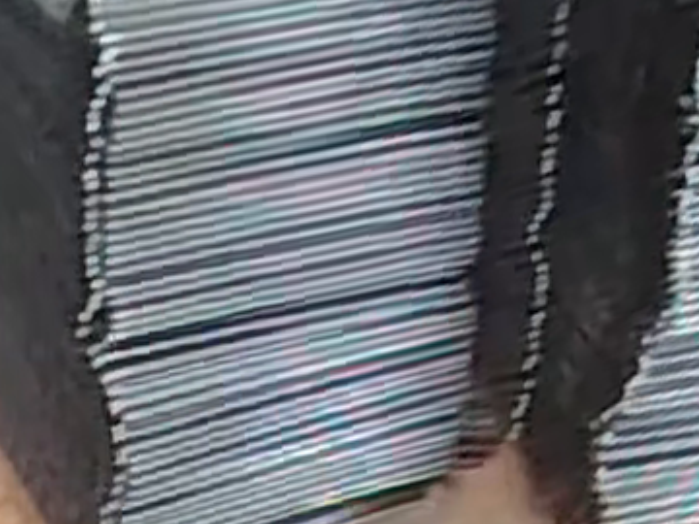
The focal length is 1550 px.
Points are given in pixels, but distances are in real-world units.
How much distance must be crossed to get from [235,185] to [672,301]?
0.711 feet

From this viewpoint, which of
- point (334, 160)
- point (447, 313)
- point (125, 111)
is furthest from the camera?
point (447, 313)

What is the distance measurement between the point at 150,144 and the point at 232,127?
0.135ft

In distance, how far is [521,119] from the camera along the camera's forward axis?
70.1 centimetres

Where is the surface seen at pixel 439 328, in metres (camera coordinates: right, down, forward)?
(0.043, 0.032, 0.733)

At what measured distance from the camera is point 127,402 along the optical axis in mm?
654

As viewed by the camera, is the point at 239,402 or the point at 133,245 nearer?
the point at 133,245

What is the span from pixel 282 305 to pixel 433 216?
8.1 cm

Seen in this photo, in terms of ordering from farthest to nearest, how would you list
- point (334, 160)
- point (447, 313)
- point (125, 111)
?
point (447, 313) > point (334, 160) > point (125, 111)

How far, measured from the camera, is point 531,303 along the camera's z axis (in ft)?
2.410

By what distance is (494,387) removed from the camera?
76.0cm

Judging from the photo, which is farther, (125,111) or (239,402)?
(239,402)

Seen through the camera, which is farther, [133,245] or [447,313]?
[447,313]

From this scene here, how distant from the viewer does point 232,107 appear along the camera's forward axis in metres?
0.633

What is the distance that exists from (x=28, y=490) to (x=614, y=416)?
287mm

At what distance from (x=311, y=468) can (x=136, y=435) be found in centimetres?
10.2

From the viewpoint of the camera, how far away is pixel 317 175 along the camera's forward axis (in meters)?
0.660

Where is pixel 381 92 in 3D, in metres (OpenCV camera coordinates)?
(0.014, -0.073, 0.663)

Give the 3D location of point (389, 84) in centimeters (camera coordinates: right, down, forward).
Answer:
(1.7, -7.6, 66.3)

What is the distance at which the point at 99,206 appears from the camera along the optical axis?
592 millimetres

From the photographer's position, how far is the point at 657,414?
75.4 cm

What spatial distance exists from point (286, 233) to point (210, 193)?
50 millimetres

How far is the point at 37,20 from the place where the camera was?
59.8cm
